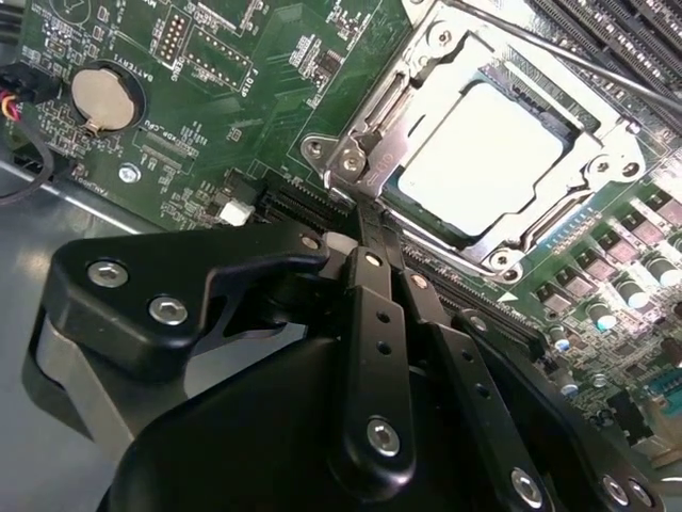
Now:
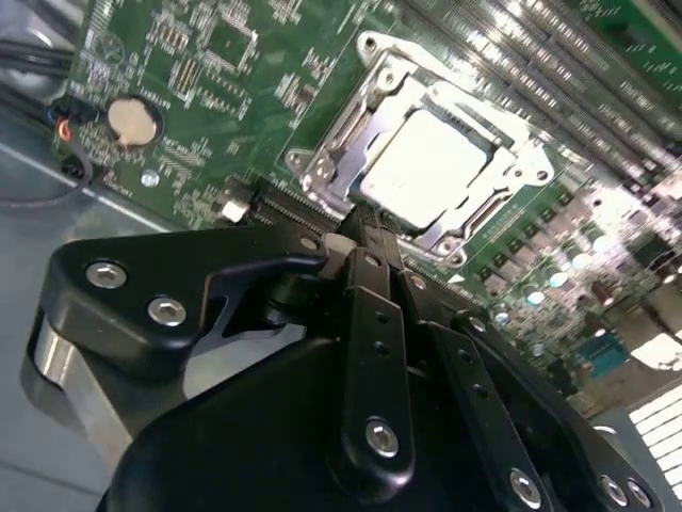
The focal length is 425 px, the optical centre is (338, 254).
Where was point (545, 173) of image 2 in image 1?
[635, 166]
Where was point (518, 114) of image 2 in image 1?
[607, 90]
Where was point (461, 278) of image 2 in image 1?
[515, 297]
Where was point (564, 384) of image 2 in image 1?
[633, 424]
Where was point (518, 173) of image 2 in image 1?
[603, 166]
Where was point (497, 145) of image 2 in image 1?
[579, 130]
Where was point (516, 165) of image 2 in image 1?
[601, 157]
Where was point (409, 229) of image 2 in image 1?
[456, 237]
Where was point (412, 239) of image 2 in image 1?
[459, 250]
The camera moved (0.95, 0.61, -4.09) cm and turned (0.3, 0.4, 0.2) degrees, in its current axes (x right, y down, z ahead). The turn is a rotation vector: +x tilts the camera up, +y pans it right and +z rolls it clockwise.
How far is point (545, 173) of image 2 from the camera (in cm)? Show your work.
Same point in image 1: (635, 166)
Lens distortion: small
Without the rotation = (635, 166) rotated by (-0.3, -0.4, -0.2) degrees = (630, 168)
Shift in x = 630 - 545 = 85 px
Pixels from centre = 630 - 338 = 292 px
Depth = (focal length * move right - pixels from centre * move ahead) / shift = (425 * 0.95 - 292 * (-4.09)) / 85 = (403.75 - (-1194.28)) / 85 = 1598.03 / 85 = 18.8 cm
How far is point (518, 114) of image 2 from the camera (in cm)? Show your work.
Same point in image 1: (607, 90)
Lens distortion: small
Without the rotation = (607, 90) rotated by (-0.3, -0.4, -0.2) degrees = (602, 92)
Shift in x = 602 - 518 = 84 px
Pixels from centre = 602 - 338 = 264 px
Depth = (focal length * move right - pixels from centre * move ahead) / shift = (425 * 0.95 - 264 * (-4.09)) / 84 = (403.75 - (-1079.76)) / 84 = 1483.51 / 84 = 17.7 cm
